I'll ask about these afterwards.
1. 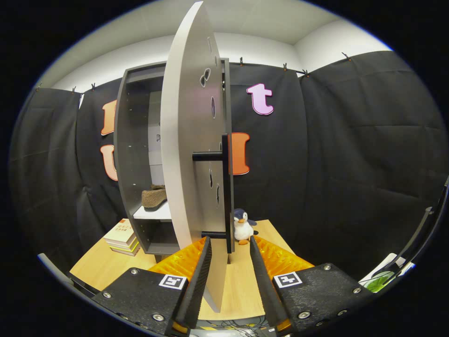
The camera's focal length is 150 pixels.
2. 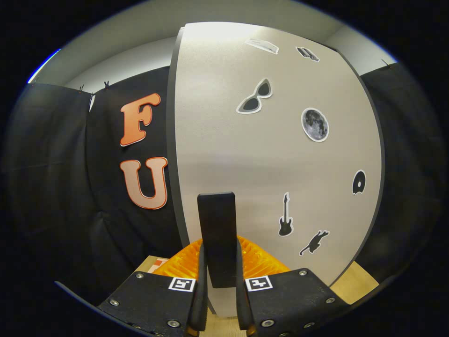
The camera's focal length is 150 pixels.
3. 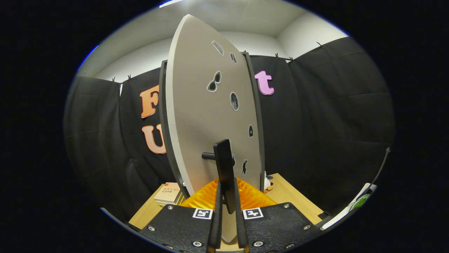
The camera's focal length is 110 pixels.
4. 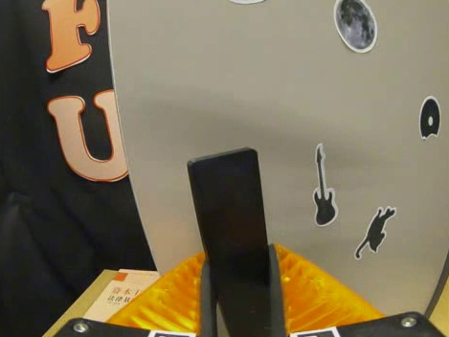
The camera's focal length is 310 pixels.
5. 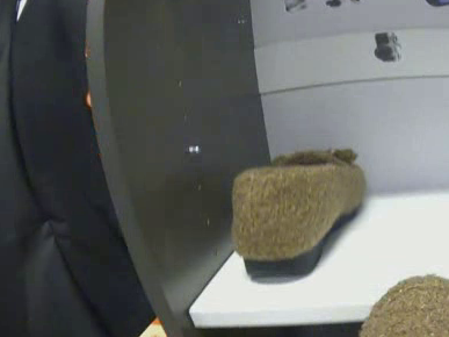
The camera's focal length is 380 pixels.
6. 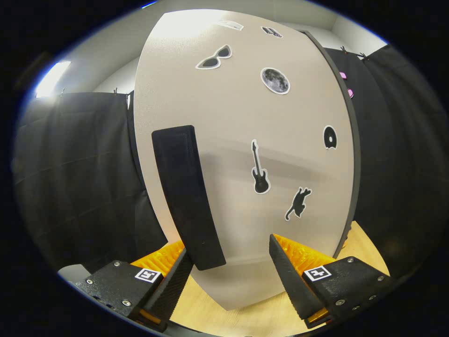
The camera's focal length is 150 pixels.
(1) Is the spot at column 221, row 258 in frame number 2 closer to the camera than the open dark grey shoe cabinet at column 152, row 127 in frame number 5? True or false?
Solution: True
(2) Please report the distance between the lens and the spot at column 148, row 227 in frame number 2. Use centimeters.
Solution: 69.9
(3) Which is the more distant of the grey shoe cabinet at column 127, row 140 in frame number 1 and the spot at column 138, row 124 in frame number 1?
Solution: spot at column 138, row 124 in frame number 1
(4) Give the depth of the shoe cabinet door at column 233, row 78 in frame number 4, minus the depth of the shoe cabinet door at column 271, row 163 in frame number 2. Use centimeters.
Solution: -2.3
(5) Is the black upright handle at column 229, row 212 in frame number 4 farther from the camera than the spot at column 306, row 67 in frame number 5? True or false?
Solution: False
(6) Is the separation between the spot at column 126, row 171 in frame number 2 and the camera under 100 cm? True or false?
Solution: True
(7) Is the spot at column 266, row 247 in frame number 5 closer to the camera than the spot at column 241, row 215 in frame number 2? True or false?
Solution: False
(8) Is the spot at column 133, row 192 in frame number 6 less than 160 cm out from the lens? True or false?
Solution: True
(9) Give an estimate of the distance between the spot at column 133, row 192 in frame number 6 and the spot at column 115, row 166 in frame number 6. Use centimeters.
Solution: 25.8
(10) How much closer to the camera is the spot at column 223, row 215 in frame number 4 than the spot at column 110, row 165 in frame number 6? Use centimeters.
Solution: 71.0
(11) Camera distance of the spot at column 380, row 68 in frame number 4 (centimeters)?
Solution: 14.1
